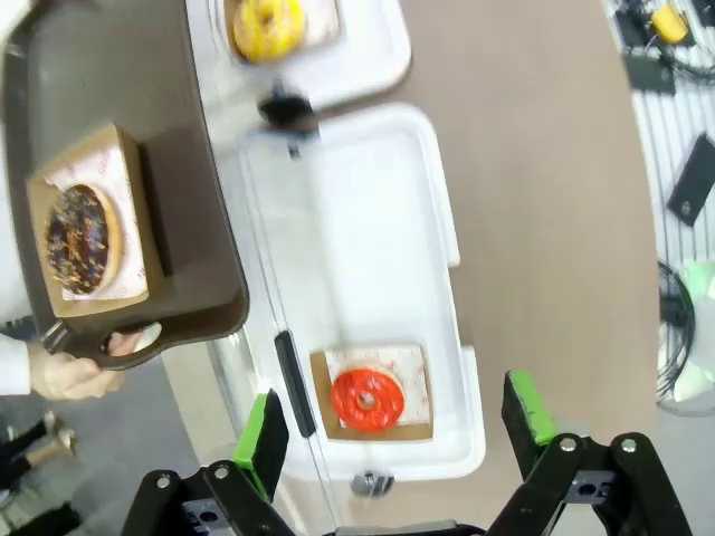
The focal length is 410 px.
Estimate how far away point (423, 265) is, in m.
0.464
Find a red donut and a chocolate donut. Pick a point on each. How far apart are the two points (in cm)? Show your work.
Red donut: pixel (365, 395), depth ≈ 48.7 cm
Chocolate donut: pixel (83, 235), depth ≈ 26.9 cm
Offset in the image plane ≈ 29.1 cm
Depth offset = 48.7 - 26.9 = 21.8 cm
Straight-line distance = √(offset in the image plane² + depth offset²) = √(29.1² + 21.8²) = 36.4 cm
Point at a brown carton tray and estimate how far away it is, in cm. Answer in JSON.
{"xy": [87, 66], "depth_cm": 27.4}
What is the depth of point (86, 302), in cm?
28.6
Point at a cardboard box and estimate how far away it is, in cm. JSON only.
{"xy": [43, 194], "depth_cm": 27.9}
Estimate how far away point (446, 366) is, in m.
0.477
